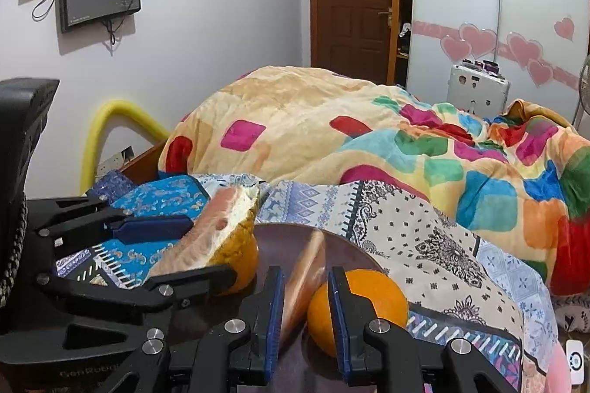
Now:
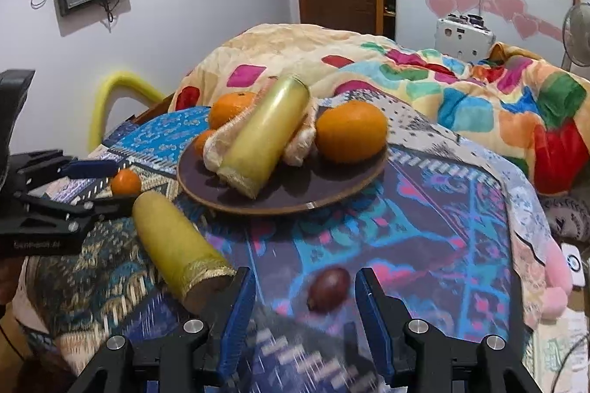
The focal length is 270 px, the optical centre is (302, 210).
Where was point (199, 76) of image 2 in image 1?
[193, 125]
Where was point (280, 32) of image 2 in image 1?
[286, 79]
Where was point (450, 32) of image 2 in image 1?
[465, 79]
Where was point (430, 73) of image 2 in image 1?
[450, 143]
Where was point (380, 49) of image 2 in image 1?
[394, 106]
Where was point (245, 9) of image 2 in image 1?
[255, 40]
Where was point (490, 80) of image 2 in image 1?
[508, 143]
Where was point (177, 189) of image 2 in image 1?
hidden
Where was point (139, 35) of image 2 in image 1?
[141, 61]
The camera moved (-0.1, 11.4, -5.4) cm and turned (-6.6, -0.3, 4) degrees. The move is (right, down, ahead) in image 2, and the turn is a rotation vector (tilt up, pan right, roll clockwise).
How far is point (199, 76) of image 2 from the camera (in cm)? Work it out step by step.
In image 1: (193, 125)
Lens distortion: too large to triangulate
Estimated depth ≈ 67.3 cm
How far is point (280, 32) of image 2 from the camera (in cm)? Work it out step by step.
In image 1: (286, 79)
Lens distortion: too large to triangulate
Estimated depth ≈ 70.7 cm
